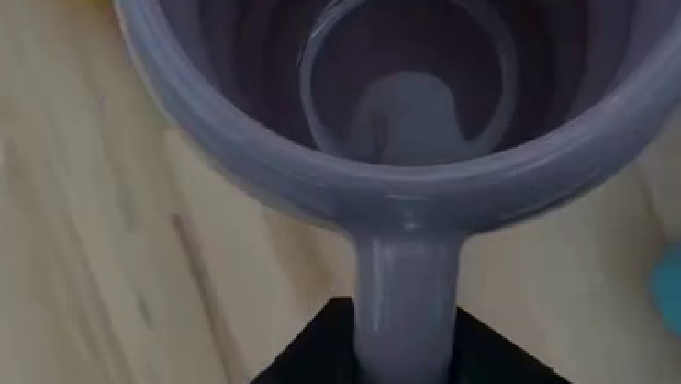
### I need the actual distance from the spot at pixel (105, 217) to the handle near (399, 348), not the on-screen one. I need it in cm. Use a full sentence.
The actual distance between the spot at pixel (105, 217) and the handle near (399, 348) is close to 32.4cm.

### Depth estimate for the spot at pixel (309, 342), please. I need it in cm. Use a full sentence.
From the lens, the spot at pixel (309, 342) is about 8.4cm away.

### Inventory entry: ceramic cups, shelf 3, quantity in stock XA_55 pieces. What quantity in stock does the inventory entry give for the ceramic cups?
The entry gives a quantity of XA_55 pieces.

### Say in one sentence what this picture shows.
A greyish-purple cup with a handle is seen from above, over a pale wooden surface.

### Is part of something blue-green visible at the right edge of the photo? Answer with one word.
Yes

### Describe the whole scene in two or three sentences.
A shiny, greyish-purple cup fills the upper part of the view, with its open top towards the camera and its handle pointing down. Dark gripper parts show on either side of the handle at the bottom. Behind it is a light wooden surface with visible grain, and small parts of other coloured things show at the edges.

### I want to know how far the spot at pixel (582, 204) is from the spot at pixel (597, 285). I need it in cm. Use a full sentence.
Measured point to point, the spot at pixel (582, 204) and the spot at pixel (597, 285) are 5.1cm apart.

